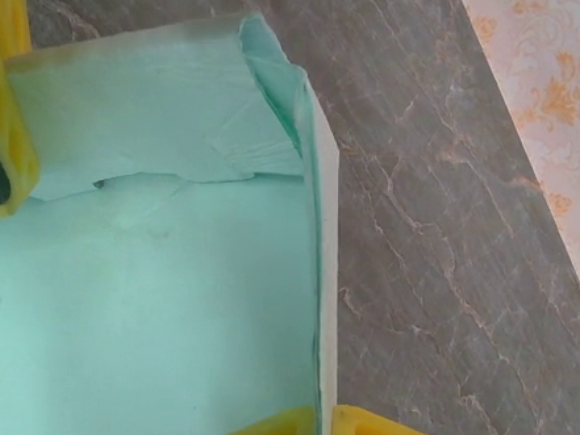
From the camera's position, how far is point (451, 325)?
0.266 metres

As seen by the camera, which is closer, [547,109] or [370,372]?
[370,372]

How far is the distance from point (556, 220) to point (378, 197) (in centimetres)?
19.4

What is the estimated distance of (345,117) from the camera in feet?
0.855

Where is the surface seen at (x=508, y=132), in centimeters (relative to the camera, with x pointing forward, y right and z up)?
(34.6, 15.1, 5.9)

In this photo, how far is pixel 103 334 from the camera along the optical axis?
5.28 inches

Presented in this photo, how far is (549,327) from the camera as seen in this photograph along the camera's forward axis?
0.316 m

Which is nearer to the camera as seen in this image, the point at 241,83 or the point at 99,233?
the point at 241,83

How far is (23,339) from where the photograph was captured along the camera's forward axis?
0.458 ft

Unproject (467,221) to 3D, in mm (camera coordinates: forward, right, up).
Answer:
(295, 104, -2)

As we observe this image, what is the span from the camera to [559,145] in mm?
357

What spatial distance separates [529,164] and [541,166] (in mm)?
24

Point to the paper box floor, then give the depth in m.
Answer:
(140, 347), 0.131 m

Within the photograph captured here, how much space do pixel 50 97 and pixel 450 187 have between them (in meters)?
0.240

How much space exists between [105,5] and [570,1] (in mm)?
287

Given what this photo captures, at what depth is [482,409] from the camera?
262 mm

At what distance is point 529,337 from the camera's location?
0.301 m
